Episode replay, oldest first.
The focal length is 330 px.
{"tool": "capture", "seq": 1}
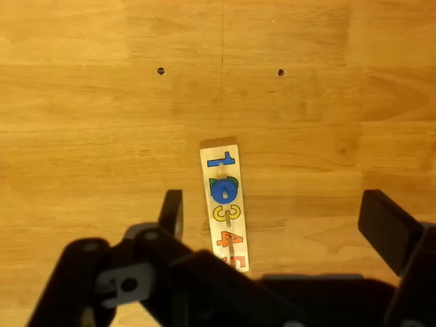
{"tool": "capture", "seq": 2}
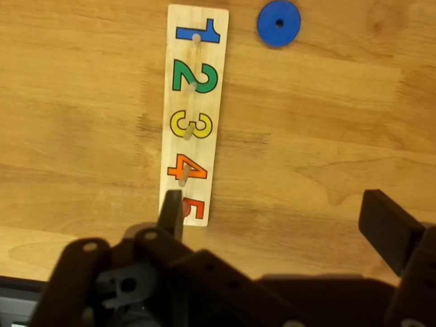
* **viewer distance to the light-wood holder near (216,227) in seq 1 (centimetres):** 51.0
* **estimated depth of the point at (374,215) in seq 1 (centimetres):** 15.0
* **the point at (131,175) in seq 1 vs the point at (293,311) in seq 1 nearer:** point at (293,311) in seq 1
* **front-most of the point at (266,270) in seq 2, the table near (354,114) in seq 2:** table near (354,114) in seq 2
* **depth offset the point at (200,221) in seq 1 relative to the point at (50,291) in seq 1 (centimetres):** 42.6
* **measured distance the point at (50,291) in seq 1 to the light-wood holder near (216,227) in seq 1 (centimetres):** 43.2
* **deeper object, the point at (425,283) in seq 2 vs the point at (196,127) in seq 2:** point at (196,127) in seq 2
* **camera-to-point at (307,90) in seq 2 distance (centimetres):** 32.3
